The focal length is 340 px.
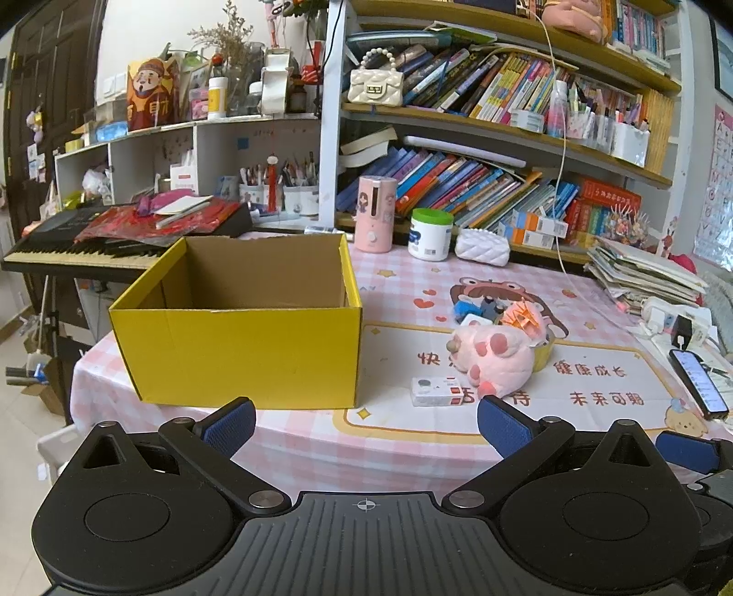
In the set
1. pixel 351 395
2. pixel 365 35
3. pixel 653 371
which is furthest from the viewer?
pixel 365 35

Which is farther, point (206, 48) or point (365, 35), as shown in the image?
point (206, 48)

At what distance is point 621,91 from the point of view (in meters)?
0.587

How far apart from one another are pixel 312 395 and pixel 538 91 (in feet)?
2.841

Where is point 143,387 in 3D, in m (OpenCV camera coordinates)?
(-0.236, 0.075, 0.299)

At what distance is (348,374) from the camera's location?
32.0 cm

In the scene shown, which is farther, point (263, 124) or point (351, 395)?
point (263, 124)

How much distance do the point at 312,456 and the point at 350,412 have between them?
6.0 cm

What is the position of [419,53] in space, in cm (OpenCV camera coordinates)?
(12.4, -62.8, 63.6)

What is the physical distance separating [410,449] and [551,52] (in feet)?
3.030

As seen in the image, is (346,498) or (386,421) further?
(386,421)

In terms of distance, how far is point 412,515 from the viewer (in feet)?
0.182

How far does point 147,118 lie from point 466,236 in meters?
0.975

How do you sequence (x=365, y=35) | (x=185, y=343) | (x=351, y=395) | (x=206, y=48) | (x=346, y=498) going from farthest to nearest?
(x=206, y=48) > (x=365, y=35) > (x=351, y=395) > (x=185, y=343) > (x=346, y=498)

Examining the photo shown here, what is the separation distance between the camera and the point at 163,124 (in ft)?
2.618

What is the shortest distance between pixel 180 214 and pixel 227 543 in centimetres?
85.2

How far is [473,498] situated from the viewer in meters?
0.060

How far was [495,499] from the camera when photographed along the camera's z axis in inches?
2.31

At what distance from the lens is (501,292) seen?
2.063 feet

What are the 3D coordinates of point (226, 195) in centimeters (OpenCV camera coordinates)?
(-44.1, -37.6, 95.3)

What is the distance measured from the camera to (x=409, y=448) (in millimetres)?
306

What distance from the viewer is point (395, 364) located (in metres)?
0.415

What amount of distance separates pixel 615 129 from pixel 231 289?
3.040 ft
